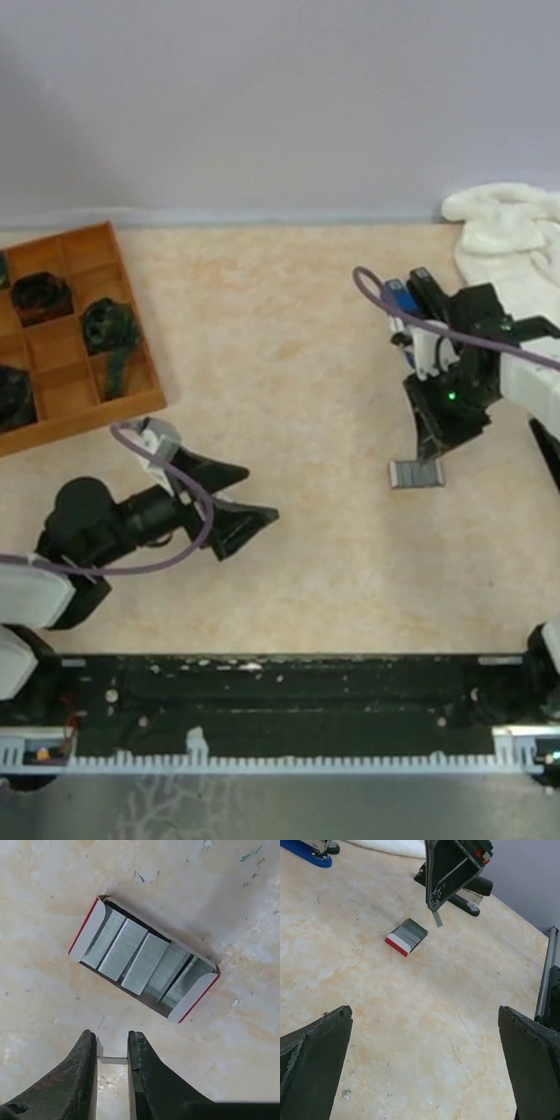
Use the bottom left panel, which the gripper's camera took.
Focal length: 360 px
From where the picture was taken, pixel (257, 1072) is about 8.7 in away.
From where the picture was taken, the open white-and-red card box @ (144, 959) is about 7.5 in away.
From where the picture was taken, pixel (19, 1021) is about 9.6 in away.
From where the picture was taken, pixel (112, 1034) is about 9.1 in away.
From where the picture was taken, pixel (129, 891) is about 7.2 in away.
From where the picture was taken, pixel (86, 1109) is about 3.2 in away.
